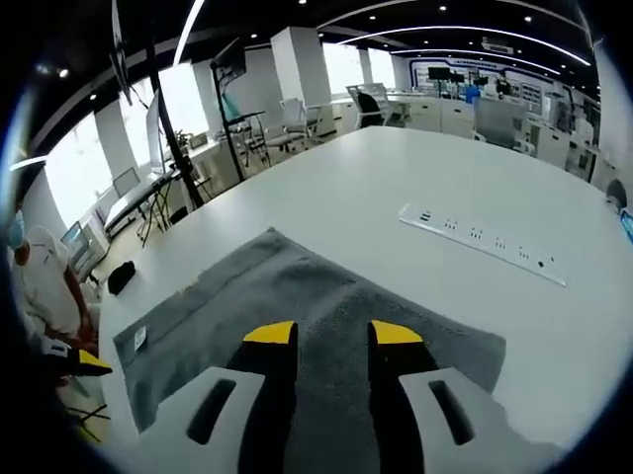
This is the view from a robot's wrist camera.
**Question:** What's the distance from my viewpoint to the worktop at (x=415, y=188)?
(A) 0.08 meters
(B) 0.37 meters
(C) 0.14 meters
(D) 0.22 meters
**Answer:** (B)

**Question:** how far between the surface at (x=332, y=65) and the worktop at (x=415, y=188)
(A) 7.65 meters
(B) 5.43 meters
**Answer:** (B)

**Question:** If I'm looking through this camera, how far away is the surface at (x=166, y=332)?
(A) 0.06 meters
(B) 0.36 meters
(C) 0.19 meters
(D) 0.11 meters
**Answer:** (C)

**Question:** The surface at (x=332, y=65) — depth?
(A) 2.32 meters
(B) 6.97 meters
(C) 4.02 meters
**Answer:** (C)

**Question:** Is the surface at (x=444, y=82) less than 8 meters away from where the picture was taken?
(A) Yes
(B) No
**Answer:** (A)

